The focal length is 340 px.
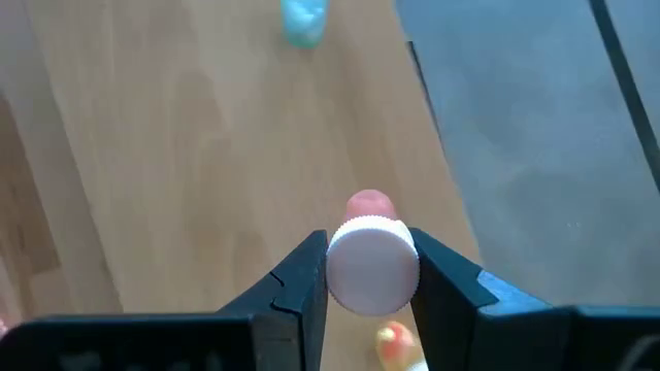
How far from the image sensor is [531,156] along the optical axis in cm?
129.7

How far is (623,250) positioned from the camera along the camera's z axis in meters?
1.345

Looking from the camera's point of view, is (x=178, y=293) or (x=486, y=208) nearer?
(x=178, y=293)

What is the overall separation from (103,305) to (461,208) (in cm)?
32.6

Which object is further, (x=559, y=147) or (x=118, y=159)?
(x=559, y=147)

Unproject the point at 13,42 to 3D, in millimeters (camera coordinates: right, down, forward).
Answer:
(-303, -135, 311)

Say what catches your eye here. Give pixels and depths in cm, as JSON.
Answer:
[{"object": "small orange bottle", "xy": [392, 335], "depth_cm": 18.0}]

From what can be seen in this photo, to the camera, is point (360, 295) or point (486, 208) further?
point (486, 208)

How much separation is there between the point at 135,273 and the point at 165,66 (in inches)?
4.53

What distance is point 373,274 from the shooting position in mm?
89

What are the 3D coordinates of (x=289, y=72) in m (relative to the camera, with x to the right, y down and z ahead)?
(-0.028, -0.067, 0.197)

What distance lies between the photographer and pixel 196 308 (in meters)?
0.178

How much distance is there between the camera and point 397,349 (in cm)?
17.6

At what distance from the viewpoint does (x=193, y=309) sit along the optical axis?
7.01 inches

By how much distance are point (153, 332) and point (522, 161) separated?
4.789 feet

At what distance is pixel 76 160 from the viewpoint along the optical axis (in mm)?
175

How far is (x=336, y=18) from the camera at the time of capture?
0.203 metres

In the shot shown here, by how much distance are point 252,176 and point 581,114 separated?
62.11 inches
